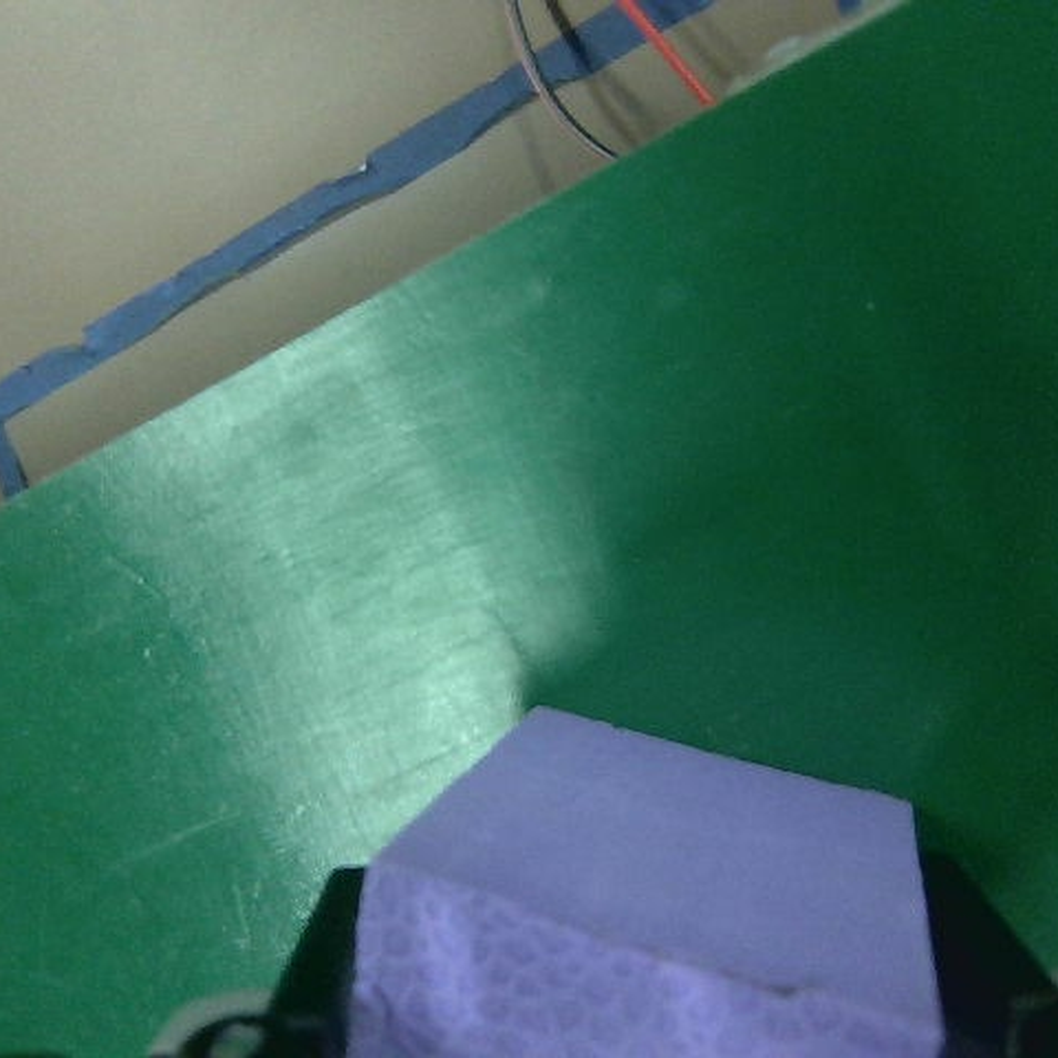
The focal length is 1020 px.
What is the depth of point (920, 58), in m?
0.130
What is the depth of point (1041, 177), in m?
0.129
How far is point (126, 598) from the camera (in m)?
0.184
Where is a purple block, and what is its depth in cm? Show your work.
Pixel: (609, 893)
Edges: (366, 883), (920, 883)
Apparent size = 920 - 366 = 554 px
Physical size ≈ 6.9 cm
Depth = focal length · physical size / apparent size = 1020 · 6.9 / 554 = 12.7 cm
